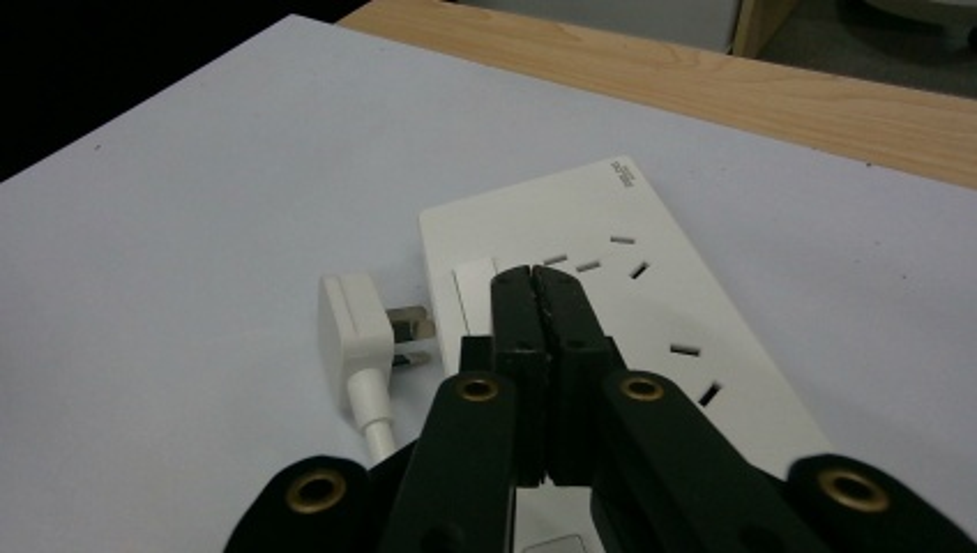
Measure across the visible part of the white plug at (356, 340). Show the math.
Physical size: about 4.9 cm
Opposite edges: (355, 275), (359, 427)
Size in pixels = sqrt((359 - 355)^2 + (427 - 275)^2) = 152 px
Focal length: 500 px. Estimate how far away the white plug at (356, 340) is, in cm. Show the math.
Distance from the camera = focal length * physical size / size in pixels = 500 * 4.9 / 152 = 16.1 cm
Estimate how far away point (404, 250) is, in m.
0.21
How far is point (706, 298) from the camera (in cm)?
14.7
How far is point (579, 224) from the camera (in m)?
0.17
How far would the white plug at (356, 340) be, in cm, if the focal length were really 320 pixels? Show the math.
Distance from the camera = focal length * physical size / size in pixels = 320 * 4.9 / 152 = 10.3 cm
